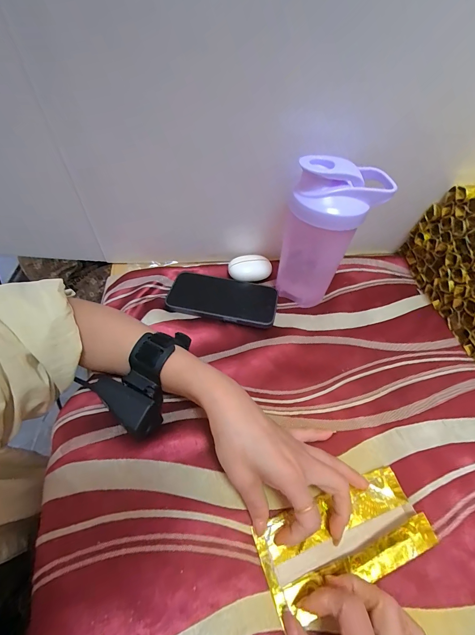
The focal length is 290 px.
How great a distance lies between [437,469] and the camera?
0.923 feet

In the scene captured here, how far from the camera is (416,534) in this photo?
9.52 inches

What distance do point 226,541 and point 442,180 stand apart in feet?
1.93

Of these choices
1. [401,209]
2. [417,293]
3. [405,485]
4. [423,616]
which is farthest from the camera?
[401,209]

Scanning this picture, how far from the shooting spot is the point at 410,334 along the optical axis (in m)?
0.39

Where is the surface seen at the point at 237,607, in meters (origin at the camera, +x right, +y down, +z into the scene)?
(0.000, 0.213, 0.213)

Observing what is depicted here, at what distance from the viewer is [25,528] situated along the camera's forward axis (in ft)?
0.87

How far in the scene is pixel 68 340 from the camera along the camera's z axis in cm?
27.0

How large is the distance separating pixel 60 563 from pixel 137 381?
14.4 centimetres

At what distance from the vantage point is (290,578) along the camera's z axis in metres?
0.23

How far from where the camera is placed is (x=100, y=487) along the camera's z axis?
0.832 feet

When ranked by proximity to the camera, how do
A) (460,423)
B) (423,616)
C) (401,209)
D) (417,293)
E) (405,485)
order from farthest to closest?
1. (401,209)
2. (417,293)
3. (460,423)
4. (405,485)
5. (423,616)

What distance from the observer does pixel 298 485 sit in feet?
0.73

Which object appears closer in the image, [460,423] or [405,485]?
[405,485]

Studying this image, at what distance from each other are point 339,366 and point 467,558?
190mm

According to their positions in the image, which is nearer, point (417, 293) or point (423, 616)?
point (423, 616)

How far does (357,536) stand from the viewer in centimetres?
24.6

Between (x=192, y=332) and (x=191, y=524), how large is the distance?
193 mm

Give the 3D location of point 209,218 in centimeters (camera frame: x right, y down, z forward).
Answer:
(-4.4, -15.6, 45.7)

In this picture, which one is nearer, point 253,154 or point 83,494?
point 83,494

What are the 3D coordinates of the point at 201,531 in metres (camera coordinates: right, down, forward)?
(-0.030, 0.177, 0.240)

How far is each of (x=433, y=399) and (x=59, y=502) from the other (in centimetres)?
39.0

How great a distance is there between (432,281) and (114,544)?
1.632ft
